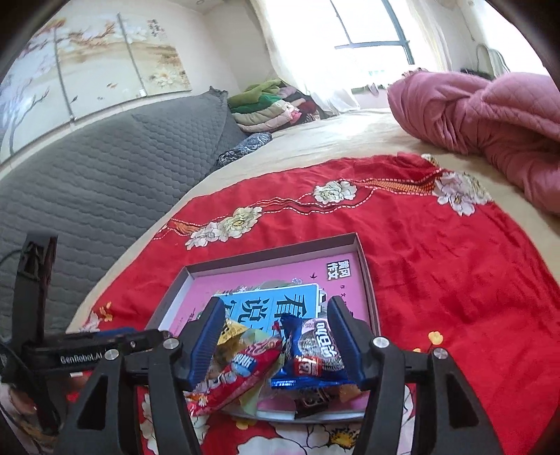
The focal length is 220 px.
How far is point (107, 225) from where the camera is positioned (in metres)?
0.624

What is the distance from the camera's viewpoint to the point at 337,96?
2.010 metres

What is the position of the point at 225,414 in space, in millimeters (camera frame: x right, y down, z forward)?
(-52, 169, 161)

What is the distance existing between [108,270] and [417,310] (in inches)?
33.67

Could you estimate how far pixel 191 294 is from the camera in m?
0.346

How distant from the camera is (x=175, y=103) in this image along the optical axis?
3.519 feet

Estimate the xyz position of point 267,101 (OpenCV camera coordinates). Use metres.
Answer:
(-0.089, -1.234, 1.553)

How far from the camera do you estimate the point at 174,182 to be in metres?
0.966

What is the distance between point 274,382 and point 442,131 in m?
0.689

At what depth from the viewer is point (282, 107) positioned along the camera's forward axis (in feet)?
5.182

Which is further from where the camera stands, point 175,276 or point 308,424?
point 175,276

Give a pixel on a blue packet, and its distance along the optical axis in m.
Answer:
(312, 350), 0.138 m

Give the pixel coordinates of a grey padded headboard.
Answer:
[87, 182]

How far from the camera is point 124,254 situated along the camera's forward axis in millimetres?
635

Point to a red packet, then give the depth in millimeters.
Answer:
[242,370], 139 millimeters

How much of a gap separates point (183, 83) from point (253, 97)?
25.30 inches

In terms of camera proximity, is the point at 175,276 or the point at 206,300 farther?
the point at 175,276

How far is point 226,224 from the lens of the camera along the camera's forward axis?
502 millimetres

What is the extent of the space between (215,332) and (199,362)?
0.025 m

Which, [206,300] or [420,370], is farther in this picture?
[206,300]
